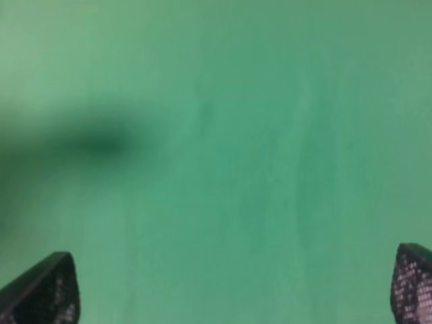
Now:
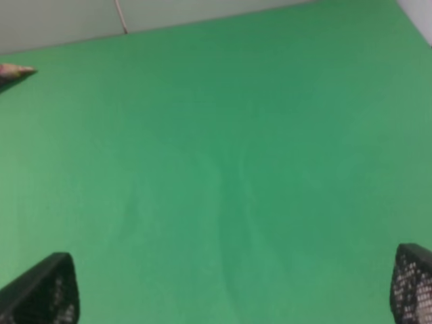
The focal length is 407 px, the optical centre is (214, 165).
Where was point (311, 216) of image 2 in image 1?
[418, 160]
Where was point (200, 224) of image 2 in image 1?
[285, 141]
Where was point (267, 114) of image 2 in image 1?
[392, 20]
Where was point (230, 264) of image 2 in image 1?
[310, 194]
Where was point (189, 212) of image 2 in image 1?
[275, 124]
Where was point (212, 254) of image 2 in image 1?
[292, 178]
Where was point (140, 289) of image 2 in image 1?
[209, 196]
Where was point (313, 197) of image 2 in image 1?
[427, 139]
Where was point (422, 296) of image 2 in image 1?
on the gripper
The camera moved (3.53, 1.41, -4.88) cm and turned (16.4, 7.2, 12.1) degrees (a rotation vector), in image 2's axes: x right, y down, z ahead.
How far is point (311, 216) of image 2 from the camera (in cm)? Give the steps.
Match in image 1: (418, 160)
Lens distortion: small
With the camera's turn undone = (418, 160) rotated by (-16.4, -7.2, -12.1) degrees = (368, 239)
Shift in x = 368 - 311 = 57 px
Pixels from centre = 368 - 214 = 154 px
Depth = (focal length × move right - pixels from centre × move ahead) / shift = (407 × 3.53 - 154 × (-4.88)) / 57 = (1436.71 - (-751.52)) / 57 = 2188.23 / 57 = 38.4 cm
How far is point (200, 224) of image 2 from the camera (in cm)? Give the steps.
Match in image 1: (285, 141)
Lens distortion: small
With the camera's turn undone = (285, 141) rotated by (-16.4, -7.2, -12.1) degrees = (240, 249)
Shift in x = 240 - 200 = 40 px
Pixels from centre = 240 - 214 = 26 px
Depth = (focal length × move right - pixels from centre × move ahead) / shift = (407 × 3.53 - 26 × (-4.88)) / 40 = (1436.71 - (-126.88)) / 40 = 1563.59 / 40 = 39.1 cm
